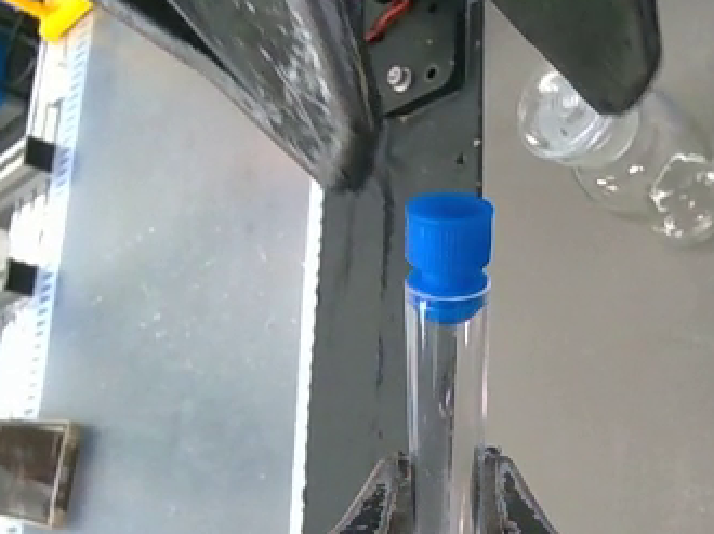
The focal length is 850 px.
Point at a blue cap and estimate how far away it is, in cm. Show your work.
Position in the image: (446, 225)
Edge pixels: (450, 193), (450, 323)
Size in the image = 323 - 193 = 130 px
Actual size ≈ 1.8 cm
Depth = focal length × actual size / size in the image = 850 × 1.8 / 130 = 11.8 cm
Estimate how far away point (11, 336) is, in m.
0.756
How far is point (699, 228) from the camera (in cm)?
32.1
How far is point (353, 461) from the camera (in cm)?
42.9
